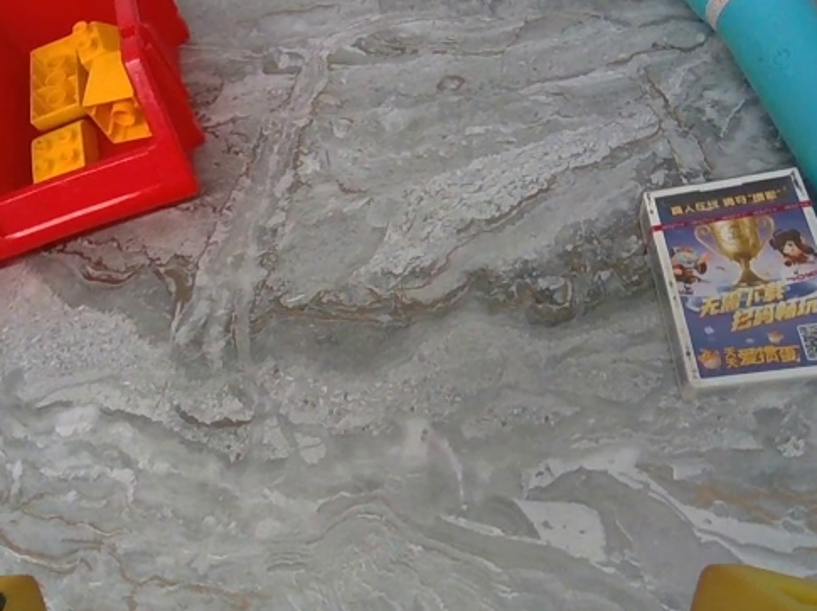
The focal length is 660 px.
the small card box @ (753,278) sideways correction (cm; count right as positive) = 15.1
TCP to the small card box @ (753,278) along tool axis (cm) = 17.1
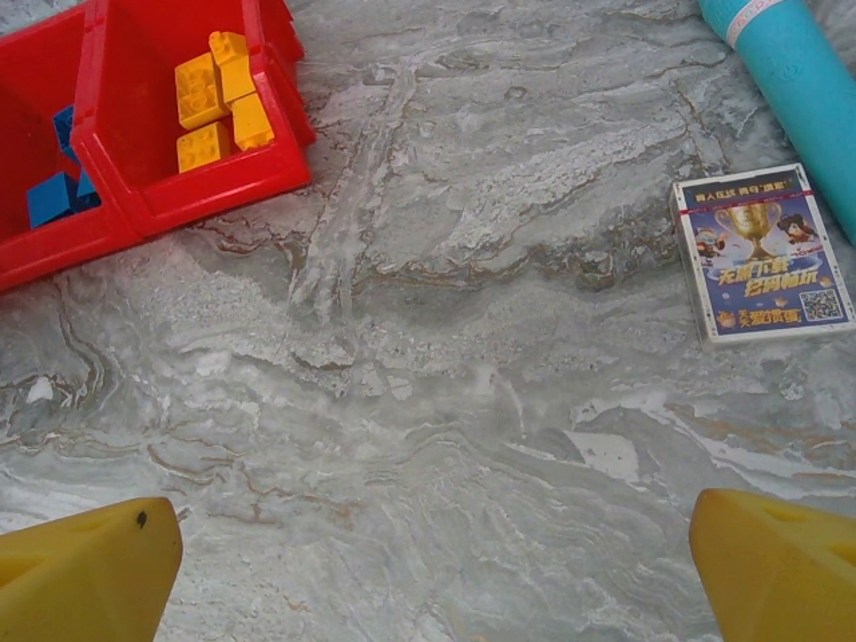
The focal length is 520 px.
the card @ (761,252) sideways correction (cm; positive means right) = 15.7
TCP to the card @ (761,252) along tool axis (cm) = 16.6
